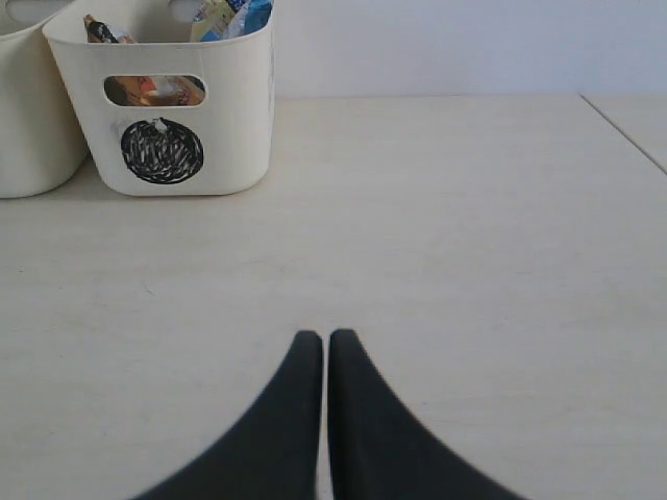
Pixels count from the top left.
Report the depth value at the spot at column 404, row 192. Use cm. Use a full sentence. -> In camera coordinates, the spot at column 404, row 192 has a depth of 48.7 cm.
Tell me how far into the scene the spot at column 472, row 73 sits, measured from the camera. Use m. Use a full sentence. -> The estimated depth of the spot at column 472, row 73 from the camera is 0.662 m.
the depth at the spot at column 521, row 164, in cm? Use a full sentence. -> Seen from the camera, the spot at column 521, row 164 lies at a depth of 53.6 cm.
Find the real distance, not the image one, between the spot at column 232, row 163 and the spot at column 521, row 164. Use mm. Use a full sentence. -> The estimated distance from the spot at column 521, row 164 to the spot at column 232, row 163 is 296 mm.
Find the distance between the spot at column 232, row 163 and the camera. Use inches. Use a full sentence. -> Relative to the camera, the spot at column 232, row 163 sits at a depth of 18.1 in.
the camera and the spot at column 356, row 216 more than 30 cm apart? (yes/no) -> yes
